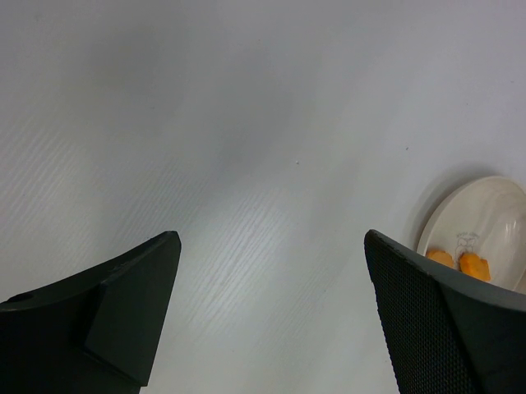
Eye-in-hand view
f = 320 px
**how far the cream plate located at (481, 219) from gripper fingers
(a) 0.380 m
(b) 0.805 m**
a

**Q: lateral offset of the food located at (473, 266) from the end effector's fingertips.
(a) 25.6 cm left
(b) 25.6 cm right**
b

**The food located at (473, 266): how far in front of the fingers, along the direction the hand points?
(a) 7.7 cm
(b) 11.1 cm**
b

